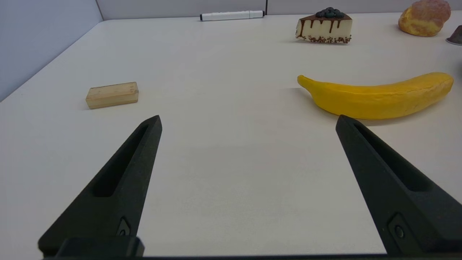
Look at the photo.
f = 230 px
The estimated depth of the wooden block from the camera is 12 inches.
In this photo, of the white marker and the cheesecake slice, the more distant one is the white marker.
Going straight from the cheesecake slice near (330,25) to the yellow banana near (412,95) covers 9 inches.
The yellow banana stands 1 inch high.
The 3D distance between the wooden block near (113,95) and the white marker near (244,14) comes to 15 inches.
